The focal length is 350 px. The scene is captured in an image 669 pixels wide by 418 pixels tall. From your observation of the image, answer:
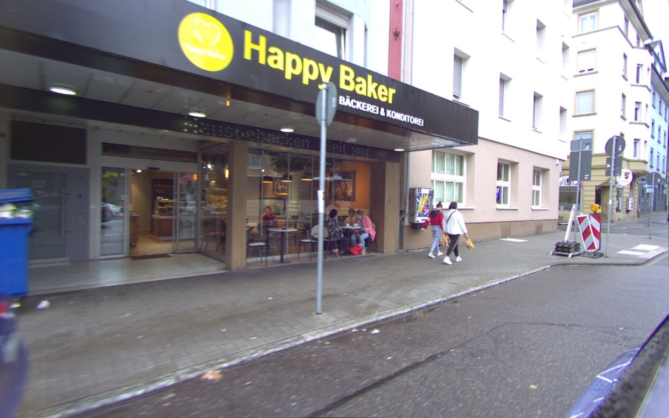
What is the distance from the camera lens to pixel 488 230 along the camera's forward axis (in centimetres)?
1376

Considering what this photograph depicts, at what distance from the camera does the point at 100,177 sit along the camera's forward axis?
8.39 meters

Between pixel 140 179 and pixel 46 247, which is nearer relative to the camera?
pixel 46 247

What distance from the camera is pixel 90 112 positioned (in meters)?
5.43

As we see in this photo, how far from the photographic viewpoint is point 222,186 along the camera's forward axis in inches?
617

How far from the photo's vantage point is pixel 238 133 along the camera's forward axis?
7035mm

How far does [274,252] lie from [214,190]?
236 centimetres

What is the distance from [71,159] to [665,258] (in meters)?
15.9

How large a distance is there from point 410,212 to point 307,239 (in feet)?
10.6

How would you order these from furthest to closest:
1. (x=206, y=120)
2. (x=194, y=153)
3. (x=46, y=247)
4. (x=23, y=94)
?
1. (x=194, y=153)
2. (x=46, y=247)
3. (x=206, y=120)
4. (x=23, y=94)

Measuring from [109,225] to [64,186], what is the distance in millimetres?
1276

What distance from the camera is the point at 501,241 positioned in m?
13.1

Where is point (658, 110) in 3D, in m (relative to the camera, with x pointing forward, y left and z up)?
(36.90, -35.04, 9.71)

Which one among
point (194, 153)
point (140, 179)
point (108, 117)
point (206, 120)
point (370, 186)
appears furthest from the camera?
point (140, 179)

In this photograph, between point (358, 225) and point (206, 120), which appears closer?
point (206, 120)

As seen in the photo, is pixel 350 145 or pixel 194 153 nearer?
pixel 350 145

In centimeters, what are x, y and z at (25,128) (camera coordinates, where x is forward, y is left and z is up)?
(720, 634, 153)

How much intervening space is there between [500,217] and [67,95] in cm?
1441

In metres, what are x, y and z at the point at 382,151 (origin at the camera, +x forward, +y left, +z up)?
(9.85, -1.49, 1.46)

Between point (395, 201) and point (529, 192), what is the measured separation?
31.1 ft

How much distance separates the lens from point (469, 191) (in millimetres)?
13197

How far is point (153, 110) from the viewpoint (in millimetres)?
6009

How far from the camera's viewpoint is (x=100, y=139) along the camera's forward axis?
801 cm
